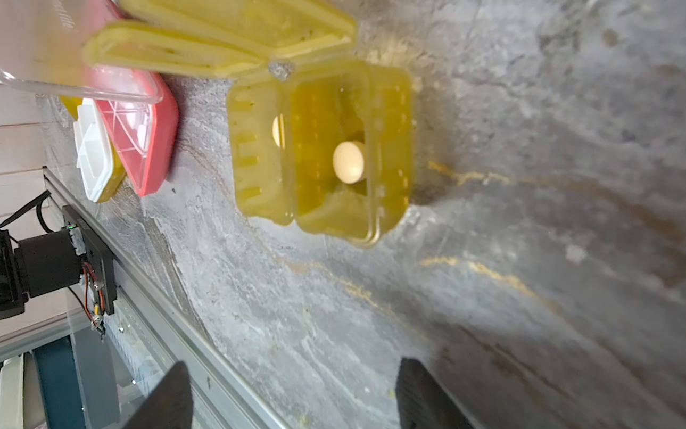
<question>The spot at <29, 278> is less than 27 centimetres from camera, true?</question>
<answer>No</answer>
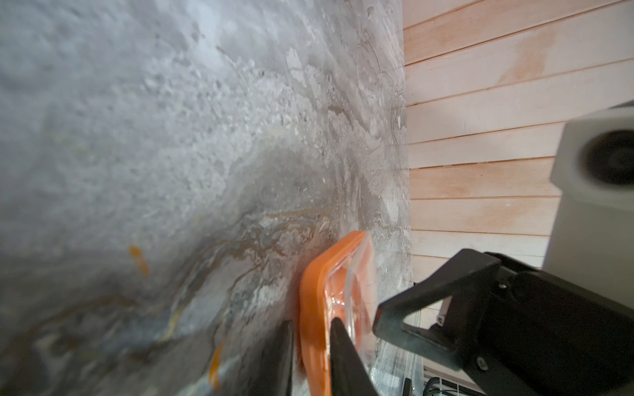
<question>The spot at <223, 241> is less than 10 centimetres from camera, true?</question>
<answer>Yes</answer>
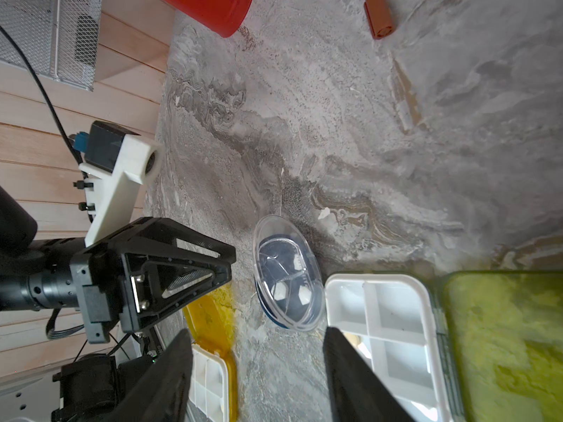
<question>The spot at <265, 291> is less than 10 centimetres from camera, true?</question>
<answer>No</answer>
